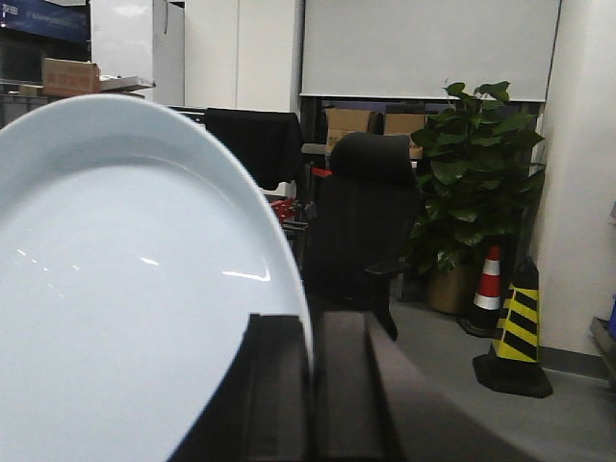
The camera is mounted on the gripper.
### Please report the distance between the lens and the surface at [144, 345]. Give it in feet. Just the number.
0.5

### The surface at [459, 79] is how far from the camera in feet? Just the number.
9.7

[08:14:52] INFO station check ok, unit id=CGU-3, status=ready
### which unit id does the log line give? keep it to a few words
CGU-3

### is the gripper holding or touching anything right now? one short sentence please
it seems to be holding a smooth, round white object that looks like a plate or bowl.

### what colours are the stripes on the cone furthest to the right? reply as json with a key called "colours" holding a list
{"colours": ["yellow", "black"]}

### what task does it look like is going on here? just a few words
picking up or moving some dishware

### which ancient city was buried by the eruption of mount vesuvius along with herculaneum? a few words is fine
pompeii

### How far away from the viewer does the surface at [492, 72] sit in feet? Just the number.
9.4

